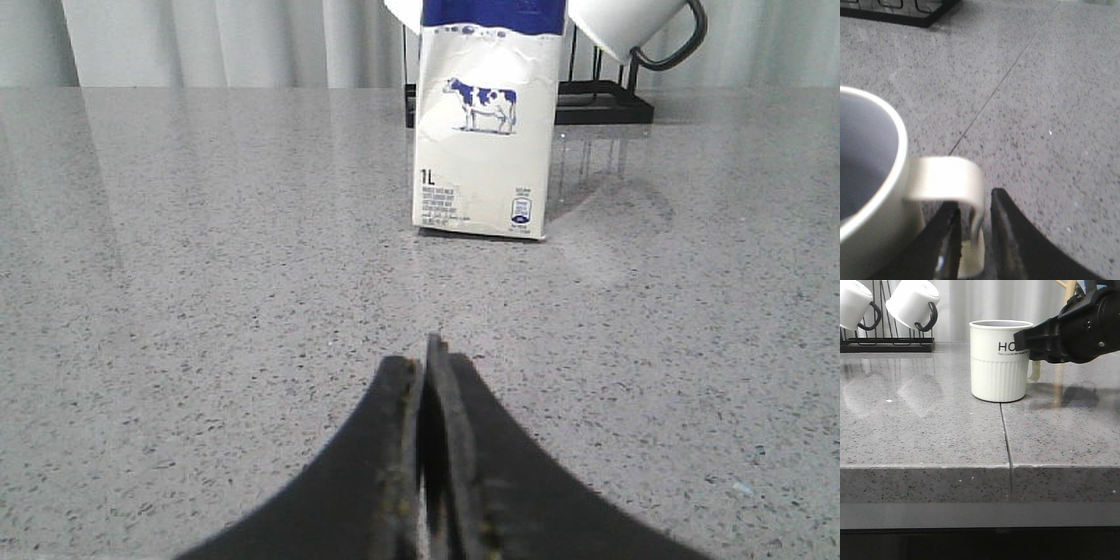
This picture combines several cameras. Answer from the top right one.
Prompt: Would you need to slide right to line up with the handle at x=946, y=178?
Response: No

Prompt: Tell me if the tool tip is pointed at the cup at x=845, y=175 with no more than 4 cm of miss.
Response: No

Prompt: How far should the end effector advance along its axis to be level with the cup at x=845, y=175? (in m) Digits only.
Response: 0.031

